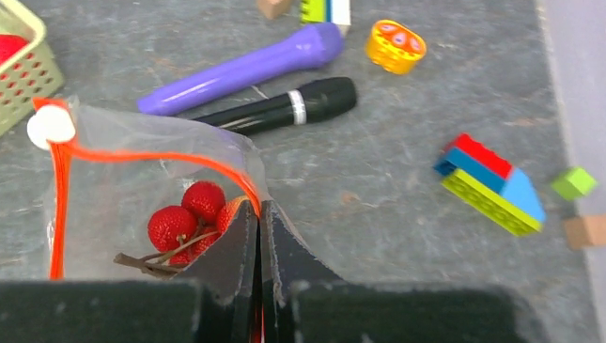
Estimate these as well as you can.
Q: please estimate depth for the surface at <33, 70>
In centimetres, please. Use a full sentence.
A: The surface at <33, 70> sits 34.8 centimetres from the camera.
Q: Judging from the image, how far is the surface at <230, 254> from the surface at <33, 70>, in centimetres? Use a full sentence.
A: The distance separating the surface at <230, 254> and the surface at <33, 70> is roughly 36.3 centimetres.
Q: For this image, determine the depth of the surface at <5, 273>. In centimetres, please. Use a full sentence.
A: Measured from the camera, the surface at <5, 273> is 34.8 centimetres away.
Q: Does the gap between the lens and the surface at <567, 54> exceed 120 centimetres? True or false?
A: false
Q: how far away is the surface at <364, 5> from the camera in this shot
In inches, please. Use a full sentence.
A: In this image, the depth of the surface at <364, 5> is roughly 20.4 inches.
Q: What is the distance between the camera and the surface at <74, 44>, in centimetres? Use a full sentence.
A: Measured from the camera, the surface at <74, 44> is 43.2 centimetres away.
